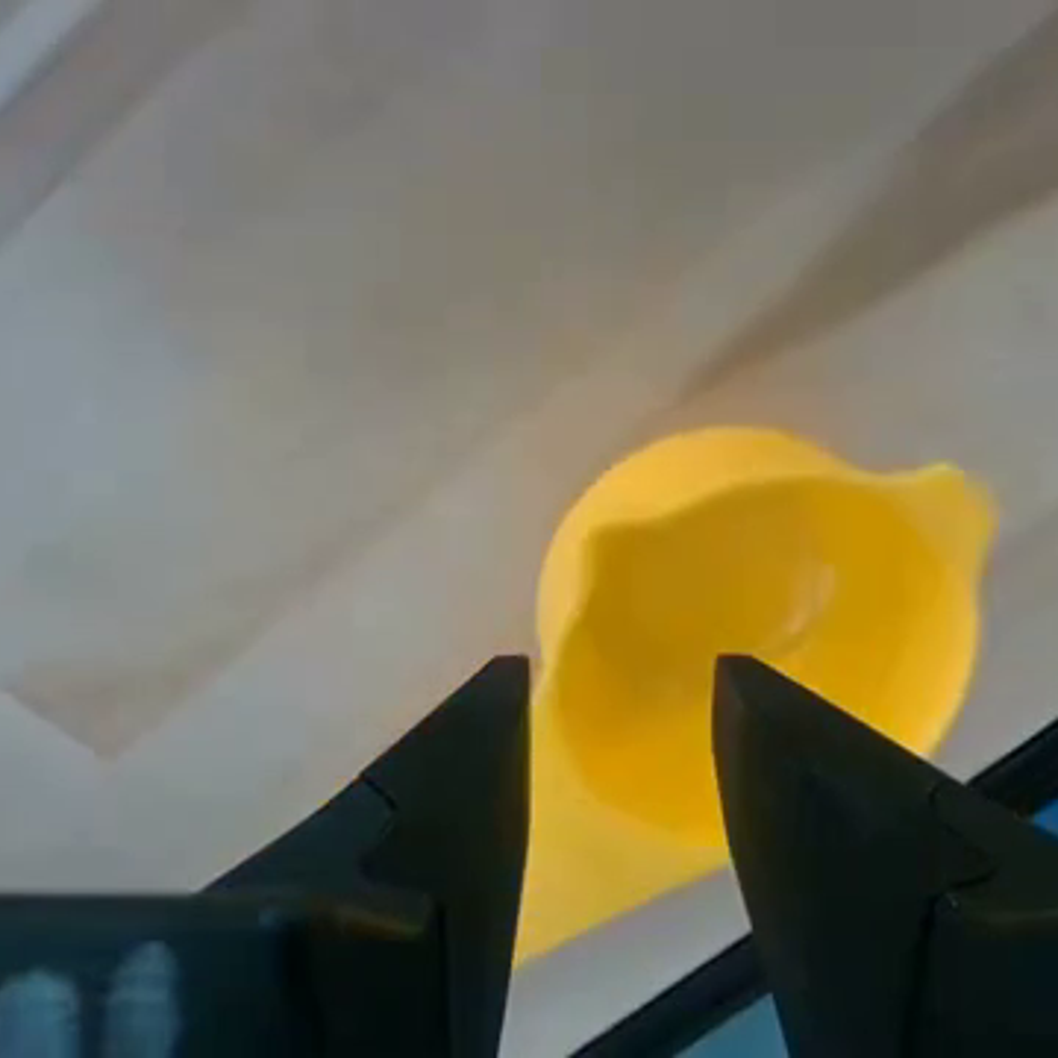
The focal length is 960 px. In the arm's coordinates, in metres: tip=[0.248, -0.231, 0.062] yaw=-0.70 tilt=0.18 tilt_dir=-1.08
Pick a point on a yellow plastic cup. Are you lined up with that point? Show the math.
Yellow plastic cup: at (739, 548)
Where the gripper would land: (536, 481)
Gap right in the image ≈ 0.032 m
Gap up in the image ≈ -0.007 m
Image right, in the arm's axes = (cos(yaw), sin(yaw)) = (cos(-0.70), sin(-0.70)) = (0.765, -0.644)
Image up, in the arm's axes = (-sin(yaw), cos(yaw)) = (0.644, 0.765)
Move = gap right × image right + gap up × image up = 0.032 × (0.765, -0.644) + (-0.007) × (0.644, 0.765) = (0.020, -0.026) m
New position = tip + move = (0.248, -0.231) + (0.020, -0.026) = (0.268, -0.257) m
Length of the move = √(0.020² + (-0.026)²) = 0.033 m
Lined up (within 0.02 m)? 0.033 ≥ 0.02, so no
